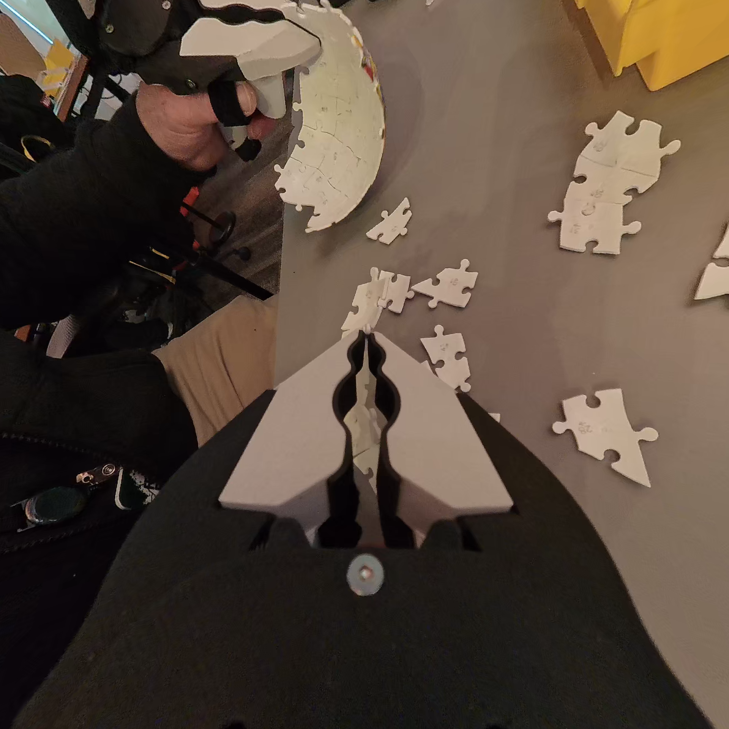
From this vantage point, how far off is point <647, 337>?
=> 13.9 cm
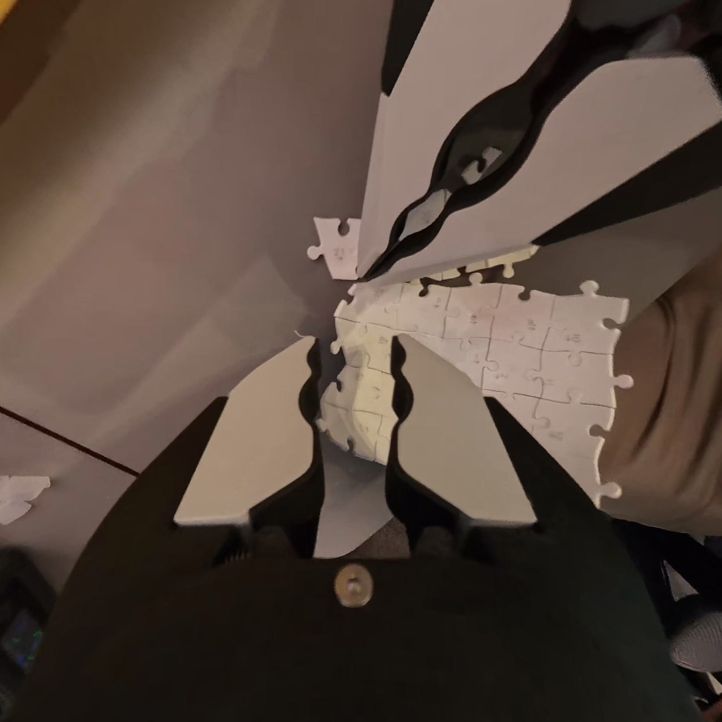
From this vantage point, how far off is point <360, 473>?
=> 20.5 cm
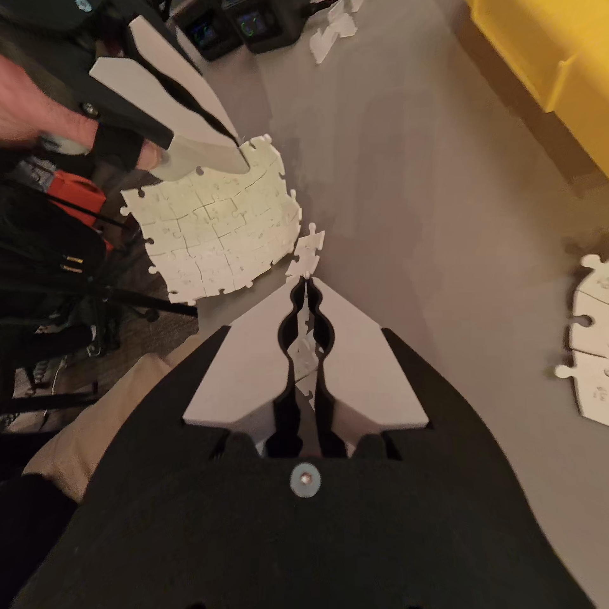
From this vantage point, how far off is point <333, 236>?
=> 18.8 cm
